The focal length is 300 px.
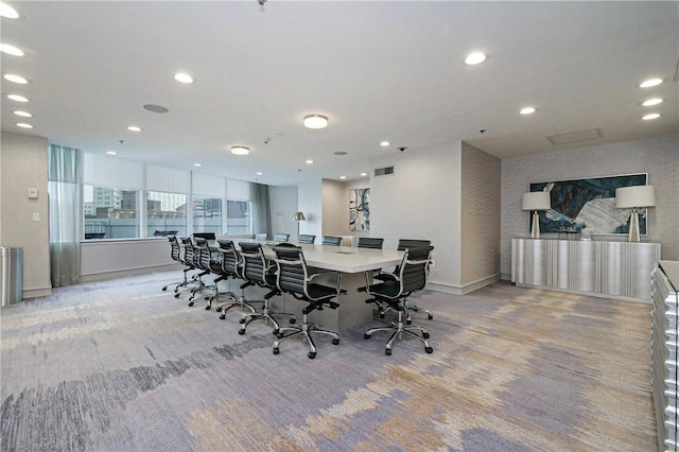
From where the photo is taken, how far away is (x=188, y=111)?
3727 mm

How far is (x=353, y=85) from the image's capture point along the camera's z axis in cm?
298

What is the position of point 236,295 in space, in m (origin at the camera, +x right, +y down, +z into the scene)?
(-1.68, 1.13, 4.80)

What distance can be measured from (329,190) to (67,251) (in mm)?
6432

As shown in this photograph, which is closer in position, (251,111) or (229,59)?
(229,59)

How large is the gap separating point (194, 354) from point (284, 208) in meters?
8.34

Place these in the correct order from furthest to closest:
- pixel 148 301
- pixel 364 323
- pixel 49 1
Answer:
pixel 148 301
pixel 364 323
pixel 49 1

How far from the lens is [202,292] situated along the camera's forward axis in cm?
521

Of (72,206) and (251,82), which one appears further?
(72,206)

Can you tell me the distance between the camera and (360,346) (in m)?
2.97

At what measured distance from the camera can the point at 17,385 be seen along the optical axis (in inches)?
88.0

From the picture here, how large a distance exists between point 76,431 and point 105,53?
275 cm

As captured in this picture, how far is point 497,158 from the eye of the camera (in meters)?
6.21

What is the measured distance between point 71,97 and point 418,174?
16.6ft

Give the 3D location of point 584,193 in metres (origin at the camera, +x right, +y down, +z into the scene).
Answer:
(4.49, -0.59, 5.43)

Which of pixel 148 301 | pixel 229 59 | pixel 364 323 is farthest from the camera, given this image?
pixel 148 301

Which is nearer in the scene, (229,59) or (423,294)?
(229,59)

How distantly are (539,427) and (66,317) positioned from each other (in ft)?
17.0

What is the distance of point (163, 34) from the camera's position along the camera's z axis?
7.12 ft

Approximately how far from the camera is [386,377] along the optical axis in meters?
2.39

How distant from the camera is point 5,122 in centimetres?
418

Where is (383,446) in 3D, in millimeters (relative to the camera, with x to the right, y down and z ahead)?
(246, 1229, 1650)

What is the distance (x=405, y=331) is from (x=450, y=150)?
11.2 ft
